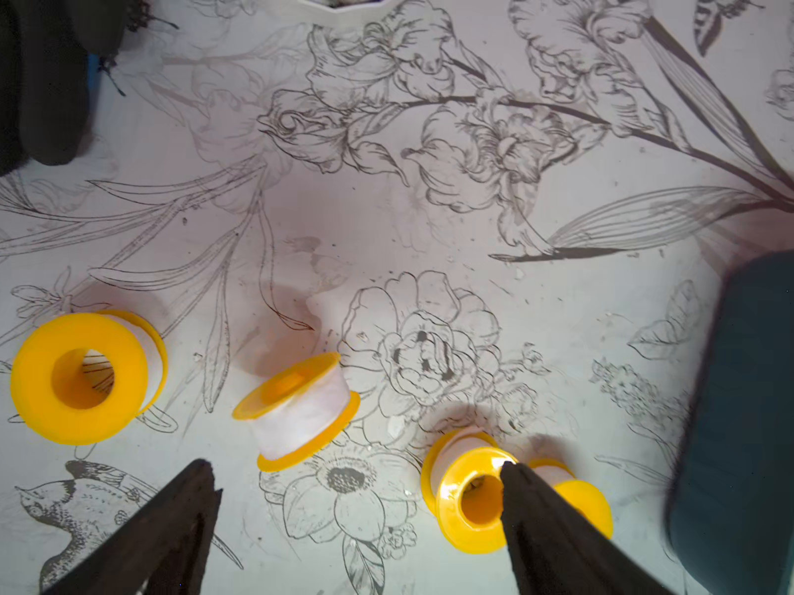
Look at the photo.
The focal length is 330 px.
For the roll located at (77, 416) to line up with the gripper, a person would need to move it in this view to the right.
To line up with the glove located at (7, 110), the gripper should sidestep left.
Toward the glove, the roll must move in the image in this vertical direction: up.
